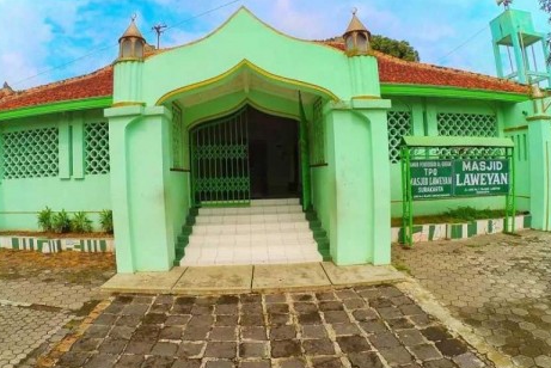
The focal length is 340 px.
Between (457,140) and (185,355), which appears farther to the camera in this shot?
(457,140)

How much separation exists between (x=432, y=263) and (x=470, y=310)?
63.3 inches

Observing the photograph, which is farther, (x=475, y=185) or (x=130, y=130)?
(x=475, y=185)

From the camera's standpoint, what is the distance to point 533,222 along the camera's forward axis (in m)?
7.56

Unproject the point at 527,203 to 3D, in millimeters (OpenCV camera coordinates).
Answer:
(5461, 420, 7813)

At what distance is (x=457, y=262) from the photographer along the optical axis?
544cm

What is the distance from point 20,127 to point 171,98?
15.5 feet

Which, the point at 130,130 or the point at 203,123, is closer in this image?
the point at 130,130

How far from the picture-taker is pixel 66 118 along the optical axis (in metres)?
6.90

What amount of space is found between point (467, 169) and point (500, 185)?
0.85 metres

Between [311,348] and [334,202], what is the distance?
8.07ft

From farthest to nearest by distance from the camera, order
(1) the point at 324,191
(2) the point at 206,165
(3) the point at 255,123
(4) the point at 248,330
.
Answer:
(3) the point at 255,123 → (2) the point at 206,165 → (1) the point at 324,191 → (4) the point at 248,330

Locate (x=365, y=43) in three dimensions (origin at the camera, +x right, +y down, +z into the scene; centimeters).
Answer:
(130, -206, 505)

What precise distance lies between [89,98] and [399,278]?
6265 mm

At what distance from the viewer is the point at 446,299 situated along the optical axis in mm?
4100

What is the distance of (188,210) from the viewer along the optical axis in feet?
21.3

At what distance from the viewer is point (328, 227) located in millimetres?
5642

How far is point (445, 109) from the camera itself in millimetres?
7746

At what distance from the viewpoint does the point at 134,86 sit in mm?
4734

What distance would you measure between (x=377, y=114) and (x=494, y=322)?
9.41 feet

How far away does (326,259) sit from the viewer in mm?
5380

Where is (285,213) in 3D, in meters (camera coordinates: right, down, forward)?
(0.17, 0.56, 6.64)

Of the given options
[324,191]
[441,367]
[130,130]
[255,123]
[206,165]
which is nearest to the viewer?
[441,367]
